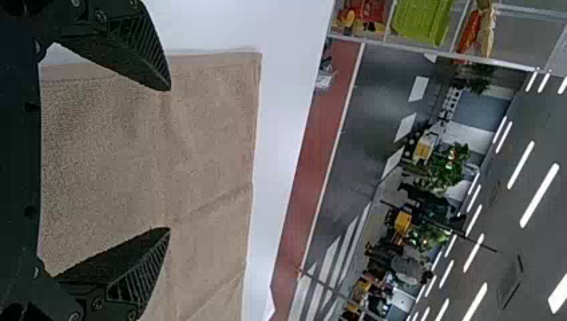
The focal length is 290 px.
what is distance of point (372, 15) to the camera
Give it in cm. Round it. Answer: 135 cm
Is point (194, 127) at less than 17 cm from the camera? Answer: no
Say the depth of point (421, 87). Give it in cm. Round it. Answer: 671 cm
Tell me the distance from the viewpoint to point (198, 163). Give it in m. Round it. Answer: 0.35 m
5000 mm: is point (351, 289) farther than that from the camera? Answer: yes
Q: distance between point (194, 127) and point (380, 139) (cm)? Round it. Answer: 492 cm
